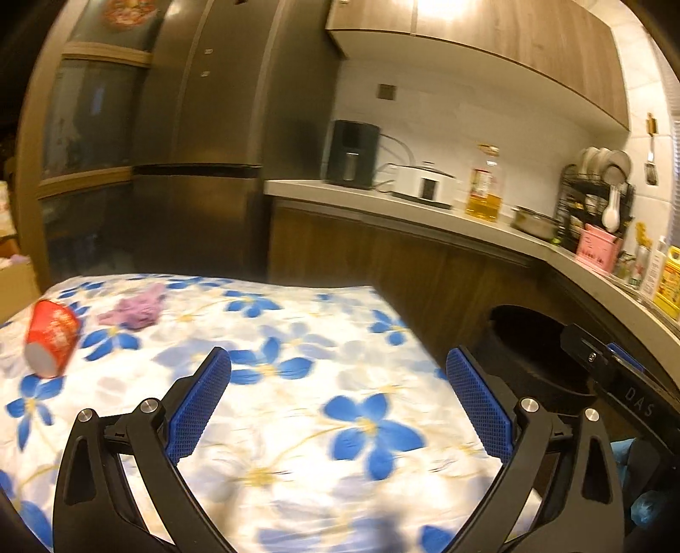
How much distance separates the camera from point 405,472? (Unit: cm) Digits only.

17.4

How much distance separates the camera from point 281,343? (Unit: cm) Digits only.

31.9

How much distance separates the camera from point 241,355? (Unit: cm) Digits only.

28.0

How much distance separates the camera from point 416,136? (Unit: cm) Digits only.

114.7

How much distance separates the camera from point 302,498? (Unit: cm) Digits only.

14.3

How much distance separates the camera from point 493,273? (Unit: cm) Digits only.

76.2

